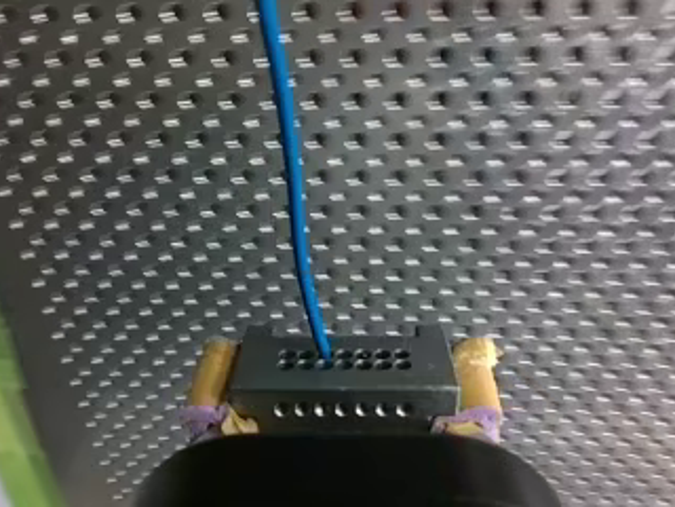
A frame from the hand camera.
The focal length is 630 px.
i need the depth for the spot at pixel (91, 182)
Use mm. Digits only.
337
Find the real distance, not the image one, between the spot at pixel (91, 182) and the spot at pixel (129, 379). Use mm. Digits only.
142
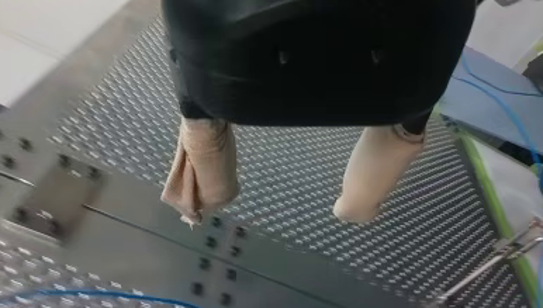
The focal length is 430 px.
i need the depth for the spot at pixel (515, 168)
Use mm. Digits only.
1118
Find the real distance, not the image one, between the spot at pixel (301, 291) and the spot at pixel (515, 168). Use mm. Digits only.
895
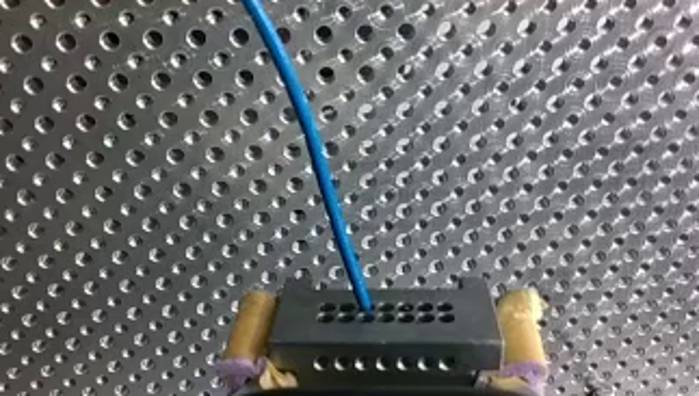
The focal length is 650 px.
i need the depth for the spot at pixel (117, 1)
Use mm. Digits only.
308
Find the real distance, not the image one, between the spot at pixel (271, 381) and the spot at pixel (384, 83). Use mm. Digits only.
234
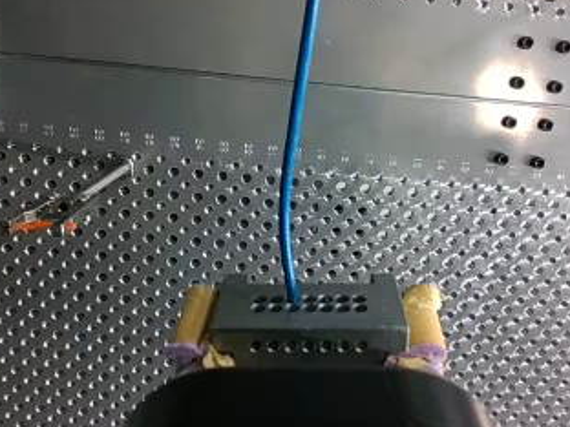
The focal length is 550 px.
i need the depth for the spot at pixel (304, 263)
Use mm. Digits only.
478
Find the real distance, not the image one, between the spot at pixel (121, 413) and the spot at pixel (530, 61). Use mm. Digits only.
474
